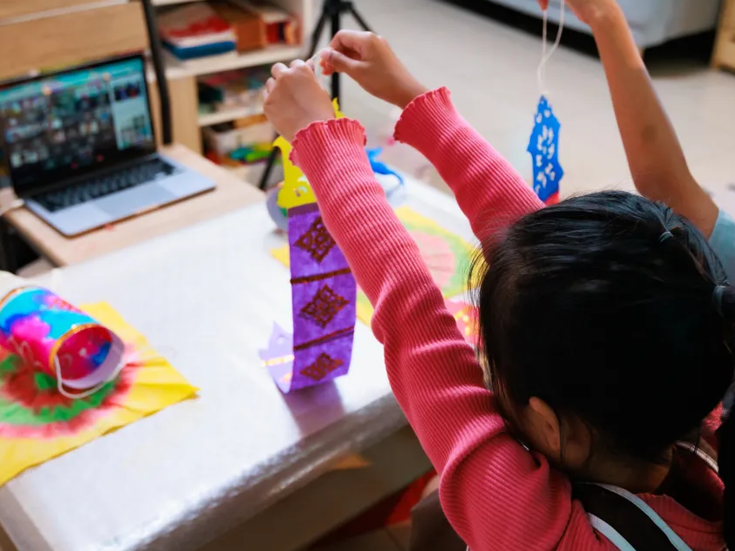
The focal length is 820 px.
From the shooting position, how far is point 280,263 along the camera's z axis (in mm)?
1264

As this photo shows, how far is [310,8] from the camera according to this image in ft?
9.00

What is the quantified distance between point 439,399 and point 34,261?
1.72m

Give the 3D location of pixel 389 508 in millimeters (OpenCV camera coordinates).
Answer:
(39, 411, 1448)

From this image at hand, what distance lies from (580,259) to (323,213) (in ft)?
0.81

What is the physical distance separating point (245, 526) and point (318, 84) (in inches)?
21.6

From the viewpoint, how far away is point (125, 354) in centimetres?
106

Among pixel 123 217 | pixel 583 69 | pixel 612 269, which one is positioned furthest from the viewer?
pixel 583 69

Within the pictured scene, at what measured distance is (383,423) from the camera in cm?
101

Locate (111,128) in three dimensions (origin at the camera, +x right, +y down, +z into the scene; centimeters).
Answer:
(-55, -32, 178)

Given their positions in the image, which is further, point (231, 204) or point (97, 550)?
point (231, 204)

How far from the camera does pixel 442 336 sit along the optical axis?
2.22 ft

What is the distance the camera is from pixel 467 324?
1081mm

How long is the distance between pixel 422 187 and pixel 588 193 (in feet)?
2.71

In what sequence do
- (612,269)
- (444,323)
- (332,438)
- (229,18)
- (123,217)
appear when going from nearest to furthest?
(612,269)
(444,323)
(332,438)
(123,217)
(229,18)

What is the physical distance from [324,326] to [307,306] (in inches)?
1.5

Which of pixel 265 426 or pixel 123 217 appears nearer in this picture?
pixel 265 426

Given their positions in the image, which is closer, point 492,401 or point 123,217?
point 492,401

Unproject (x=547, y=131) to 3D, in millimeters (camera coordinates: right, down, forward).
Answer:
(230, -185, 1044)

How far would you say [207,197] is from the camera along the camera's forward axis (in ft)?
5.61

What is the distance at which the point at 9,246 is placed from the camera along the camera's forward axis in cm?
178

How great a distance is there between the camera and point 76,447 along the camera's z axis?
3.04 feet

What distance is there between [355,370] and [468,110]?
8.09 ft
